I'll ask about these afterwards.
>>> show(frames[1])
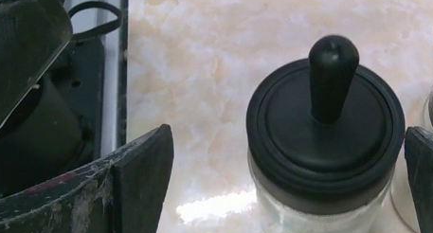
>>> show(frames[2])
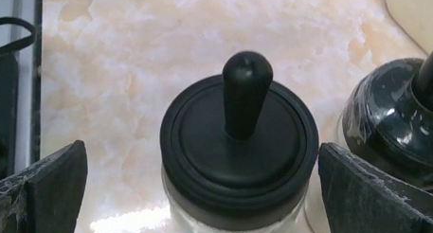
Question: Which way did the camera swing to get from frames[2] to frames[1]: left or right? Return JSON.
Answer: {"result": "left"}

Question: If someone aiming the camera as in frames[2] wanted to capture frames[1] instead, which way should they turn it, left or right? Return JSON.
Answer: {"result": "left"}

